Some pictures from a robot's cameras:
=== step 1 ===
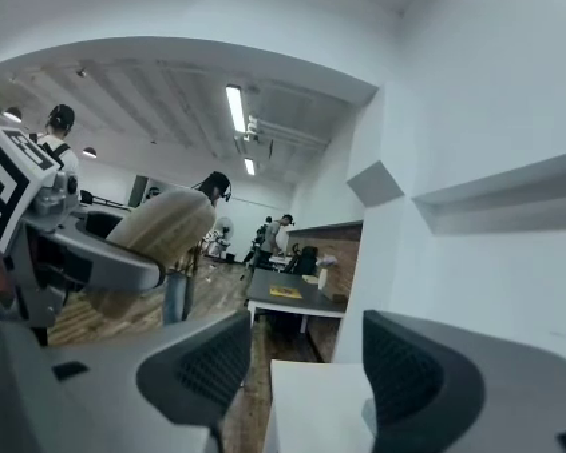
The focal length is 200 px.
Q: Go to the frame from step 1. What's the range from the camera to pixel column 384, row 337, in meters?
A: 0.074
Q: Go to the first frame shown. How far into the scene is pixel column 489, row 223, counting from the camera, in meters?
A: 0.508
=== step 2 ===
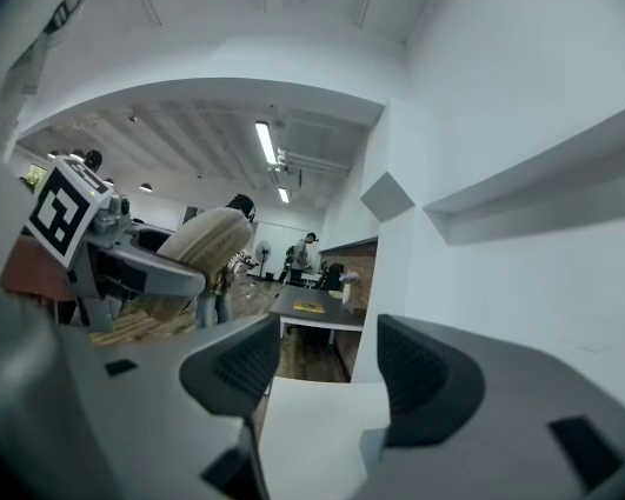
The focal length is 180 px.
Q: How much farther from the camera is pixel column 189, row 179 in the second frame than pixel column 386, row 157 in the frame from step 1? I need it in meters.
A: 3.784
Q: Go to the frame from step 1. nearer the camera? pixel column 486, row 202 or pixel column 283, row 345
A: pixel column 486, row 202
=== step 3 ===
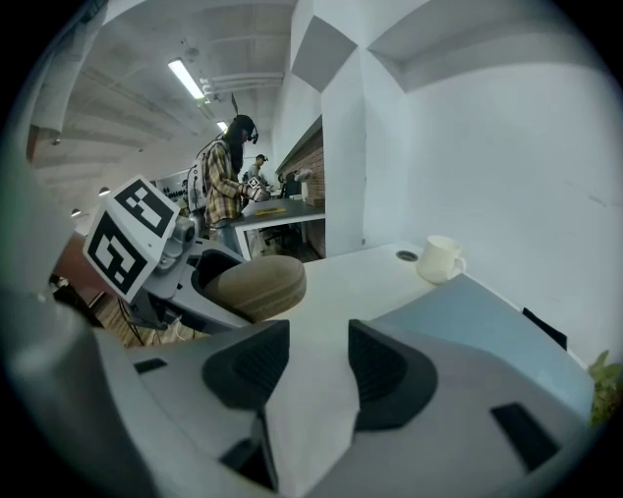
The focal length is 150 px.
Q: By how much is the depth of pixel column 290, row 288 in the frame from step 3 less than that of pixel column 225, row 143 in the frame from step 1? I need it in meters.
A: 4.573
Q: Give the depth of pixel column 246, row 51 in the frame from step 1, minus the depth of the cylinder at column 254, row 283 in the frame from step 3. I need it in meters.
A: 0.760
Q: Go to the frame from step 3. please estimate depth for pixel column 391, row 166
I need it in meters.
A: 0.440
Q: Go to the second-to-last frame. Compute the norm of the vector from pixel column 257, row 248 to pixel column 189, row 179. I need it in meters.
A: 3.083
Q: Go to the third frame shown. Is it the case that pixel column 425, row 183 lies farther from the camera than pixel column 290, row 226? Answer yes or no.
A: No
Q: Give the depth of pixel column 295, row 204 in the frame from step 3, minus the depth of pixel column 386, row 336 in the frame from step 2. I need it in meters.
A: 1.415
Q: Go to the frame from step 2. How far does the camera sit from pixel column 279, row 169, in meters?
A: 3.345
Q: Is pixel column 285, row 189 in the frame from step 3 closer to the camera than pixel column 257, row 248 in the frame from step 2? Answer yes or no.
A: Yes
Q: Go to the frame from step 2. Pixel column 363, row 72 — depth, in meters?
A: 0.806
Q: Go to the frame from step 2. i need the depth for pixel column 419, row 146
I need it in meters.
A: 0.699
